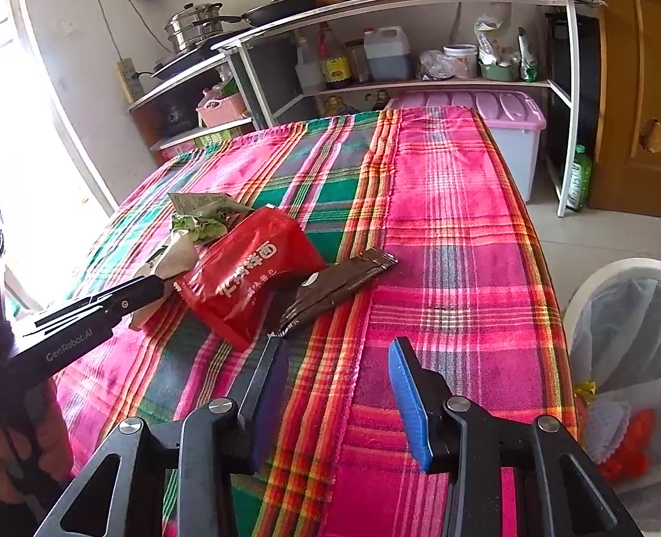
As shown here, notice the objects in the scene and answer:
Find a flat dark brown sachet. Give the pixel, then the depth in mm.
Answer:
[338,283], 186 mm

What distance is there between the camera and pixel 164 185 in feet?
1.518

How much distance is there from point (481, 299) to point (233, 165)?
0.380 meters

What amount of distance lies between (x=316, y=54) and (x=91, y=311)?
3.993ft

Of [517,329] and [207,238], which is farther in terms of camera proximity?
[207,238]

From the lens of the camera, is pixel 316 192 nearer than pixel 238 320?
No

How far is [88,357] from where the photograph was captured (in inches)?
8.54

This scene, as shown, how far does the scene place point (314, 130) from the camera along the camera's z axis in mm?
429

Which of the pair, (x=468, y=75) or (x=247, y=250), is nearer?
(x=247, y=250)

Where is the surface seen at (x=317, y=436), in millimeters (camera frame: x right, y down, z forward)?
(-6, 80, 133)

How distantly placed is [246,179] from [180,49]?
43.22 inches

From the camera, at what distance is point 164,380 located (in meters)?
0.181

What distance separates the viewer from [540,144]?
99.7cm

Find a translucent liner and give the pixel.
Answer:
(651, 384)

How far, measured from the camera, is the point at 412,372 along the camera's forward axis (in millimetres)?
93

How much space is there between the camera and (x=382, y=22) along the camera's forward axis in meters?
0.910

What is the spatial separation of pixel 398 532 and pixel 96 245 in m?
0.525

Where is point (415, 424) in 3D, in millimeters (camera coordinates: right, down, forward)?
(23, 43, 76)

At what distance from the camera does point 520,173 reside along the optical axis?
822 mm
